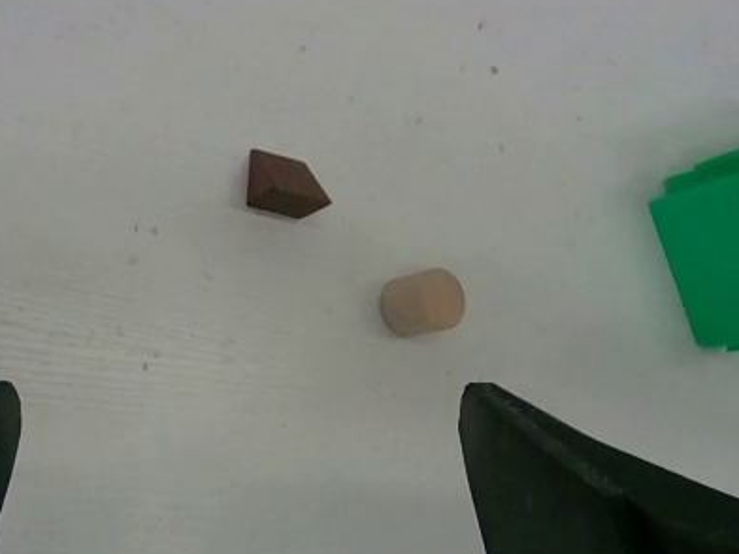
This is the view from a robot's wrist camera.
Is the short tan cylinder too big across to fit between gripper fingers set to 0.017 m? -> Yes
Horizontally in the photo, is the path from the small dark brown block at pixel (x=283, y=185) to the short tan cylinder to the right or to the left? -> right
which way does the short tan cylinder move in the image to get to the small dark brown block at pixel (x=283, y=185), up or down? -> up
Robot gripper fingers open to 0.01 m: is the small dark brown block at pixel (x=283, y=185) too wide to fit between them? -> Yes
